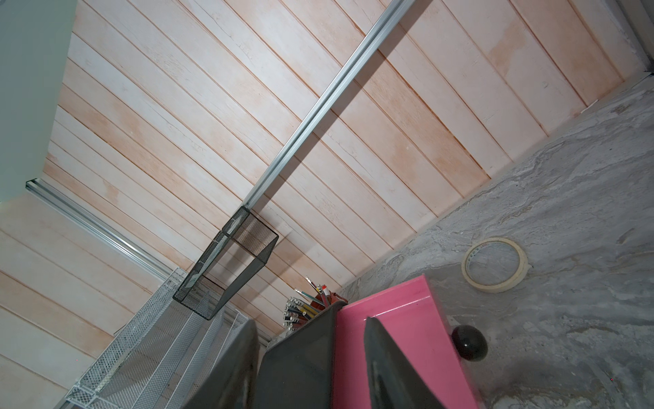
Prompt: Robot, is the pink drawer at <406, 304> under 20 inches from your finger tips? Write 1 for yes and 0 for no.
Response: 1

Prompt: The tape roll at <495, 264>, relative to the gripper: left side or right side?
Response: right

